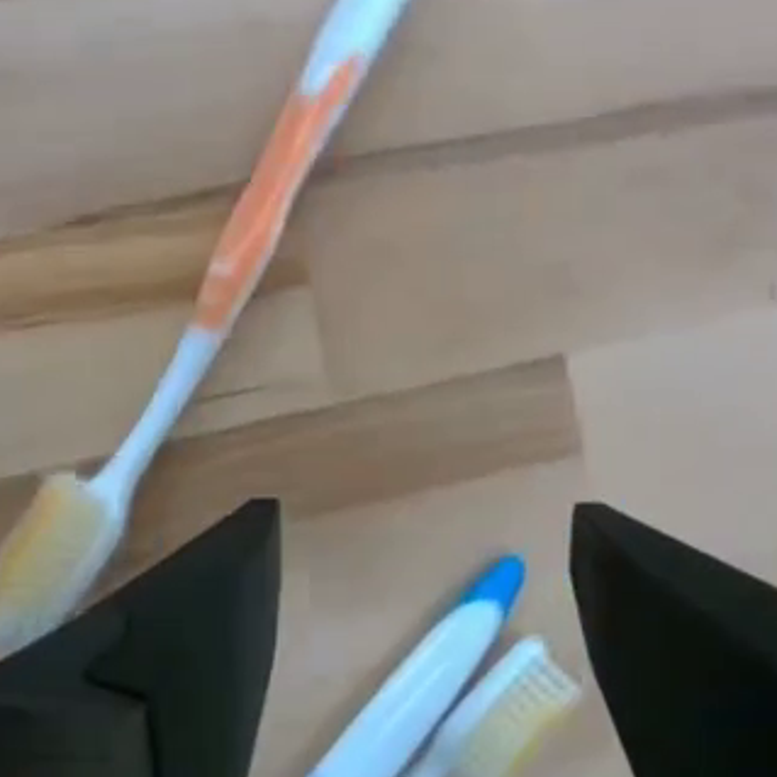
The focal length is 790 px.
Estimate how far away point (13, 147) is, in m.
0.15
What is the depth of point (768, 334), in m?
0.18
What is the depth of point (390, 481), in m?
0.16
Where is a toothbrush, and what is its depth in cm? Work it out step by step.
Location: (388, 729)
Edges: (386, 682), (437, 723)
Apparent size = sqrt((437 - 386)^2 + (723 - 682)^2) = 65 px
Actual size: about 1.3 cm
Distance = focal length * actual size / apparent size = 790 * 1.3 / 65 = 15.8 cm
